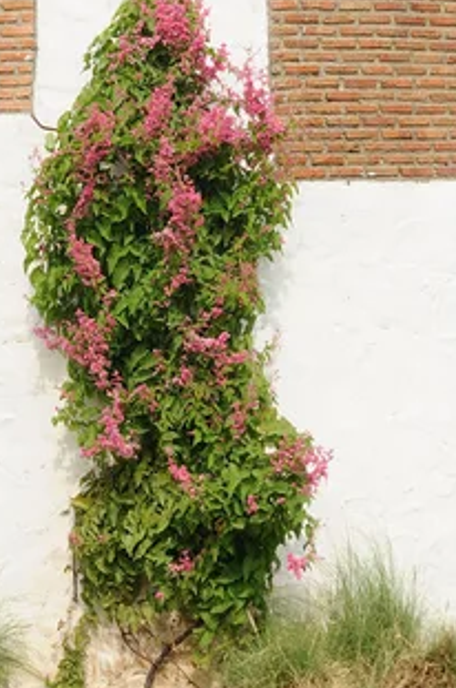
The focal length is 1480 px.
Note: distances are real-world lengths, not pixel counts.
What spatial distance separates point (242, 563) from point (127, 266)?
4.34ft

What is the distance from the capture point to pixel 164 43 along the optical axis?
6.38 meters

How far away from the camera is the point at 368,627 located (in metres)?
6.37

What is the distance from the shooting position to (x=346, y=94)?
6791 millimetres

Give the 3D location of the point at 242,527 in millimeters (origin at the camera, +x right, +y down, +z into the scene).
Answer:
(57, 736, 6037)

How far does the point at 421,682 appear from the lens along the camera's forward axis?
6.37 meters

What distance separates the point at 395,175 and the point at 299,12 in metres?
0.88

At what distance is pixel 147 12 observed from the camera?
6383 millimetres

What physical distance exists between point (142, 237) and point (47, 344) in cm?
62

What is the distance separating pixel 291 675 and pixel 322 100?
255 centimetres

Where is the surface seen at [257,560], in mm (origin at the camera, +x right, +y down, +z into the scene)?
(123, 897, 6247)

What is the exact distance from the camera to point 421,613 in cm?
662

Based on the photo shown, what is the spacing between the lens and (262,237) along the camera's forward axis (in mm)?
6363

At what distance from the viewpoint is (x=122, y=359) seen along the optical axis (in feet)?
20.7

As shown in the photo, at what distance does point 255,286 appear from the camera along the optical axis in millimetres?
6299

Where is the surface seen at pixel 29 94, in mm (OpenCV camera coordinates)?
(-907, -1143, 6701)

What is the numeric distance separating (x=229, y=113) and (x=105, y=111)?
0.61 meters

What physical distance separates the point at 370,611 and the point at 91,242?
196 cm
